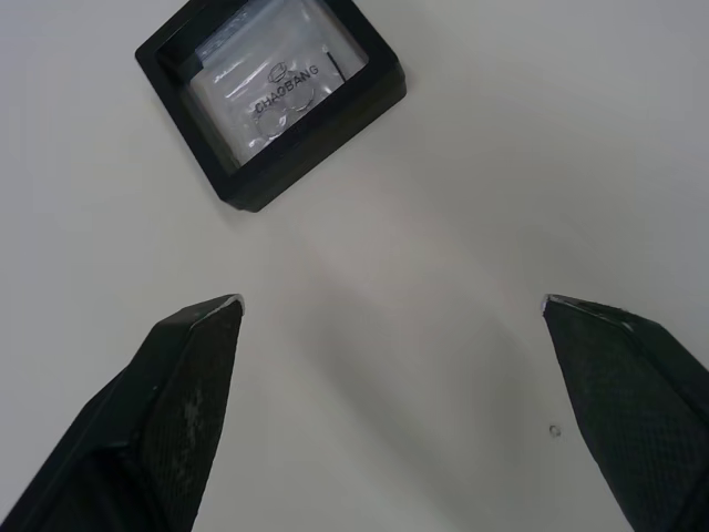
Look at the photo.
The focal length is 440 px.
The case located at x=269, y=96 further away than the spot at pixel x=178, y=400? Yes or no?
yes
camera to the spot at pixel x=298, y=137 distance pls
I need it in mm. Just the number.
136
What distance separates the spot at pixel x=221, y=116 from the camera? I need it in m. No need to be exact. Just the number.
0.16
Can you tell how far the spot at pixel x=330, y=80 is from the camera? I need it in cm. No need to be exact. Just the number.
14
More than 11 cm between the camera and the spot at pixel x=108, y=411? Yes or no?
no
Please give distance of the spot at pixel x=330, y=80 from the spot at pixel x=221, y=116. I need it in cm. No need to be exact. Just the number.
4
